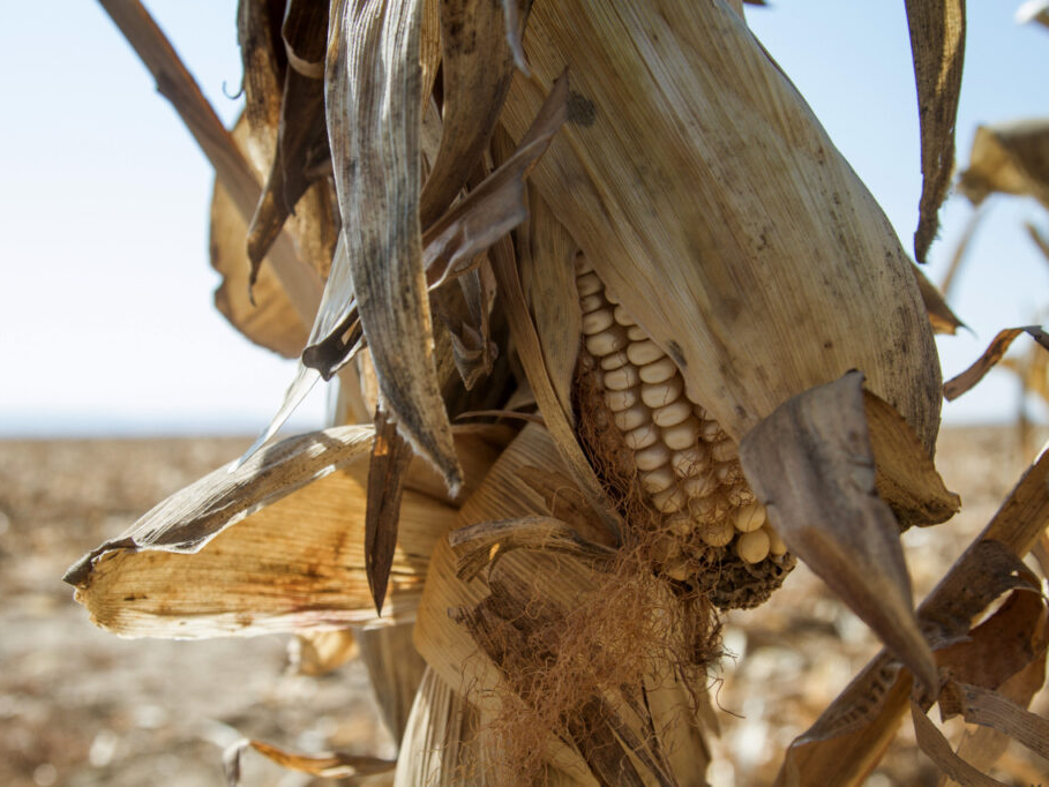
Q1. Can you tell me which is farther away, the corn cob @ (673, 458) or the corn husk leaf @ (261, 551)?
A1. the corn husk leaf

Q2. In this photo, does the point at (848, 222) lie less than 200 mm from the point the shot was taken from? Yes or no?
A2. no

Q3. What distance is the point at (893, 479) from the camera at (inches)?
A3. 9.2 in

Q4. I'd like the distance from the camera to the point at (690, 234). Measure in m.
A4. 0.243 m

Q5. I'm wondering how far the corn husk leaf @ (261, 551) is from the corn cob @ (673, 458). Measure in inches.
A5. 5.3 in

